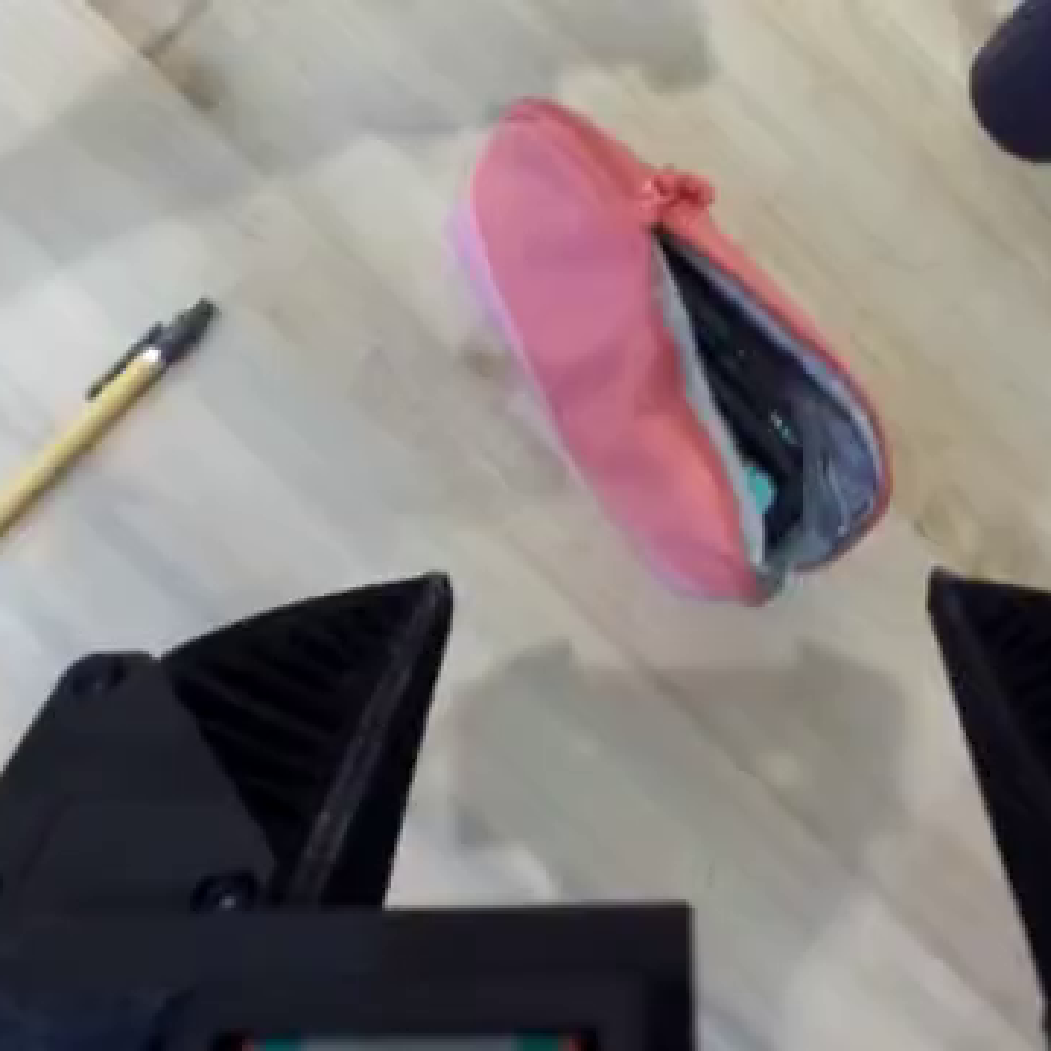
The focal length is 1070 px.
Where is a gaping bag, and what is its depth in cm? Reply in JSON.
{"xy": [605, 351], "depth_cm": 42.4}
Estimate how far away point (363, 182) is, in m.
0.481
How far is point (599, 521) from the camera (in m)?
0.480
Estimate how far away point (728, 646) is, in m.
0.482
